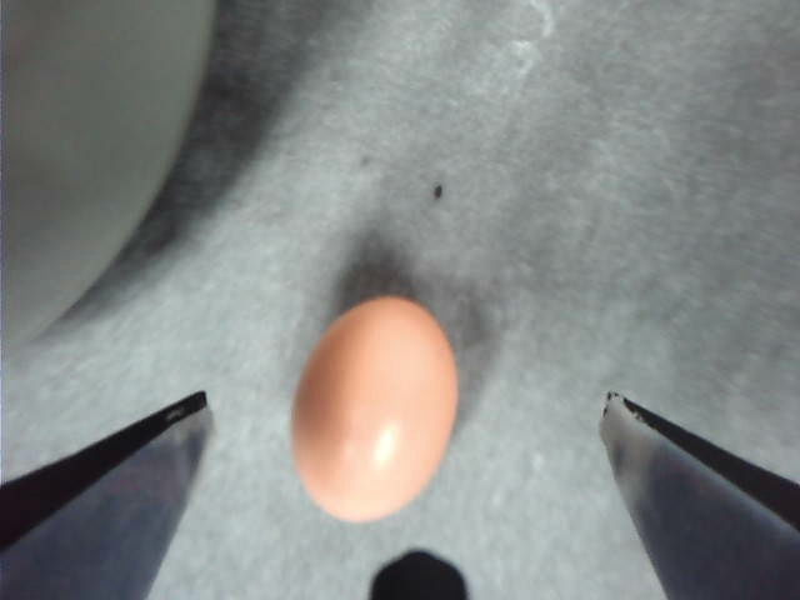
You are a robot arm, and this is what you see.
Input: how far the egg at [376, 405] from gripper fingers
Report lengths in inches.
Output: 0.4 in
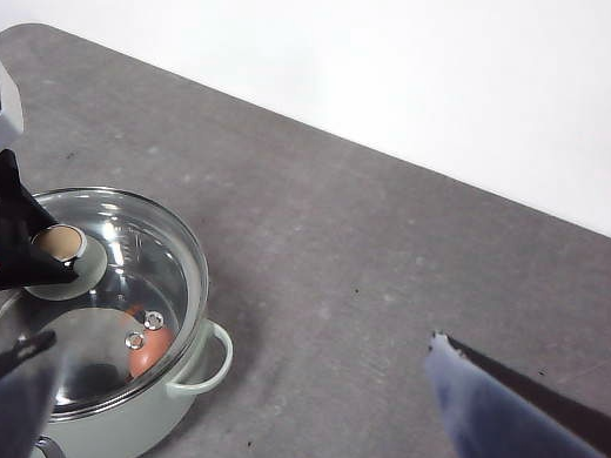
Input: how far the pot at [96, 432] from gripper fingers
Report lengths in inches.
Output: 12.9 in
